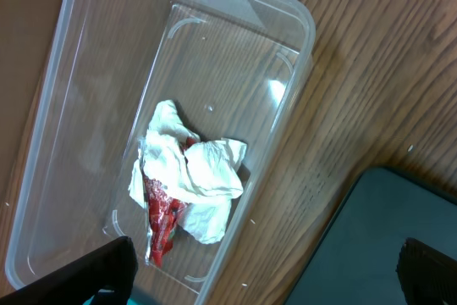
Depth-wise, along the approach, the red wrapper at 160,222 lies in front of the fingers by 153 mm.
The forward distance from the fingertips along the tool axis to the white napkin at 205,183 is 151 mm.
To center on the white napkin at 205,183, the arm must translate left.
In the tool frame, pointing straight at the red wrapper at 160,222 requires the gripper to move down.
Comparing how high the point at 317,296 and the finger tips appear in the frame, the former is lower.
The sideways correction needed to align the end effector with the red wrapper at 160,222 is 109 mm to the left.
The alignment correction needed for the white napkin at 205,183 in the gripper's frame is 58 mm to the left and 64 mm down.
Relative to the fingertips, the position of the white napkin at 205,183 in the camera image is higher.
